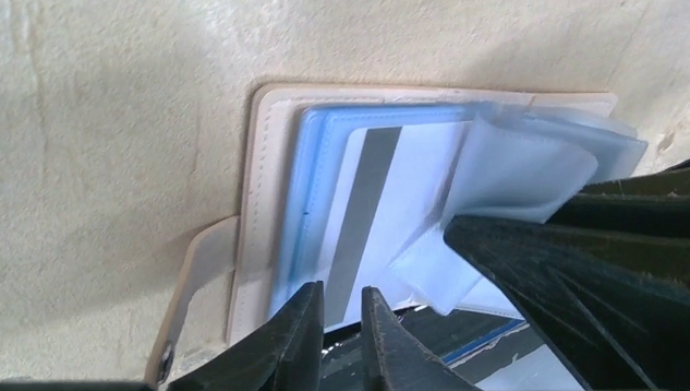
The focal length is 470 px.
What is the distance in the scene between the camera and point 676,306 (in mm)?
118

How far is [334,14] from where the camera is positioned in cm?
11.8

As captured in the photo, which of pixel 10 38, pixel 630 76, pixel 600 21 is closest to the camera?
pixel 10 38

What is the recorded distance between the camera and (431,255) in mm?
179

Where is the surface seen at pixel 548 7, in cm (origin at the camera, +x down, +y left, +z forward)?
(-6.1, -6.6, 15.0)

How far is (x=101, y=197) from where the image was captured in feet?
0.386

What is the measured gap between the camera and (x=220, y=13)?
0.348 feet

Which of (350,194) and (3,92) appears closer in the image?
(3,92)

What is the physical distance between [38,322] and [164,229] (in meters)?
0.042

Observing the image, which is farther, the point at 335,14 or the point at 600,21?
the point at 600,21

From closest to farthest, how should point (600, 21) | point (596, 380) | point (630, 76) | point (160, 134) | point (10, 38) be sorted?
1. point (10, 38)
2. point (160, 134)
3. point (596, 380)
4. point (600, 21)
5. point (630, 76)

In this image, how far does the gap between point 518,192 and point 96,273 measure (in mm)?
128

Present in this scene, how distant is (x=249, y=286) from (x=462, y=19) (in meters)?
0.107

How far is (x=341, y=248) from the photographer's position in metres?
0.160

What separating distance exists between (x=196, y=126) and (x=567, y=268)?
11.0 cm

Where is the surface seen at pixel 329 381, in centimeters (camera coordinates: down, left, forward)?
(8.7, 0.7, 21.7)

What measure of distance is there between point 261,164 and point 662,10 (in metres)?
0.167

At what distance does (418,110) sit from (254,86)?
0.163 feet

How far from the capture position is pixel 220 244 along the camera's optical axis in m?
0.141

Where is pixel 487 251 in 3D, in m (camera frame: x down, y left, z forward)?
(0.018, -0.047, 0.151)

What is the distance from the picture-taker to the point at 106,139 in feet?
0.361

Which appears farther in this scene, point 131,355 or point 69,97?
point 131,355

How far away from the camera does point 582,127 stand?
6.62 inches
